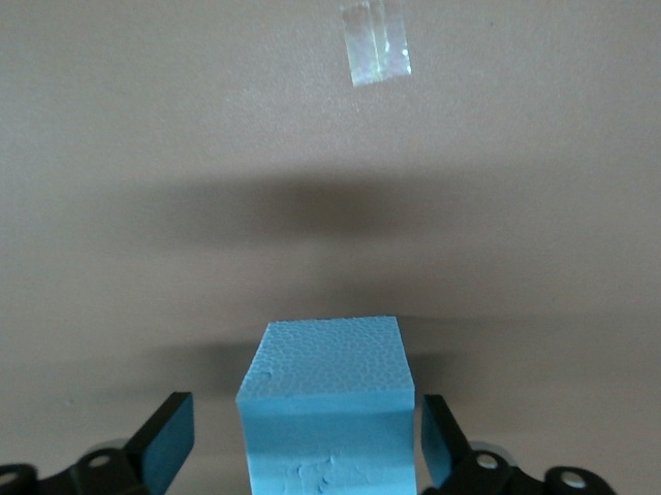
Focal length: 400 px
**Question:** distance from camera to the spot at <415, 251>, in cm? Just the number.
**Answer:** 17.1

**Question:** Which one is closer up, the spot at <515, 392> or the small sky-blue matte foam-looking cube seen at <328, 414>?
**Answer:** small sky-blue matte foam-looking cube seen at <328, 414>

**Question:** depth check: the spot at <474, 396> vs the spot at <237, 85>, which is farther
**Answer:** spot at <474, 396>

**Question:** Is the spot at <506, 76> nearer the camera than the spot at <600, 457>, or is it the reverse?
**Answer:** spot at <506, 76>

